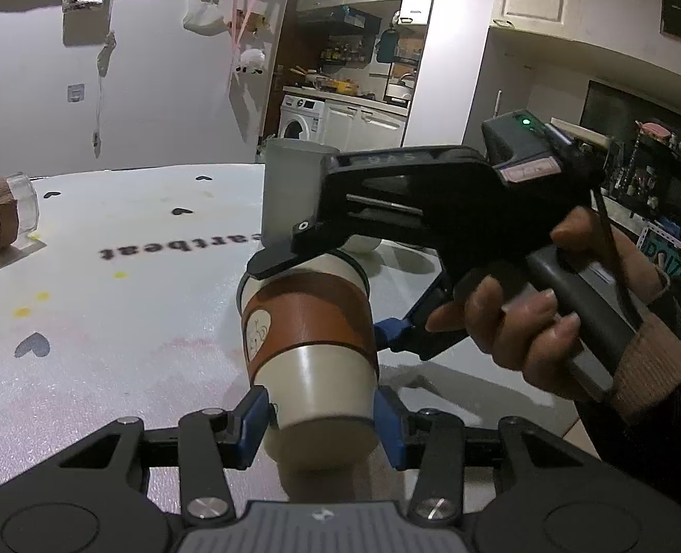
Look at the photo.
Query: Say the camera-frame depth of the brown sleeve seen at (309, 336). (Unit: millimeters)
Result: 152 millimeters
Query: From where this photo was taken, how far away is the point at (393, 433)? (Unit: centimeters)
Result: 10.6 centimeters
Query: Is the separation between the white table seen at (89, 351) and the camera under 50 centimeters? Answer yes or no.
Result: yes
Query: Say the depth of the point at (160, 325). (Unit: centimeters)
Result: 25.5 centimeters
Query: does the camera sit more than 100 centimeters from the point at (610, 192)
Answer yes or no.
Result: yes
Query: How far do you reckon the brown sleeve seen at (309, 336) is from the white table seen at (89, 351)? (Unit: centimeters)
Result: 16.6 centimeters
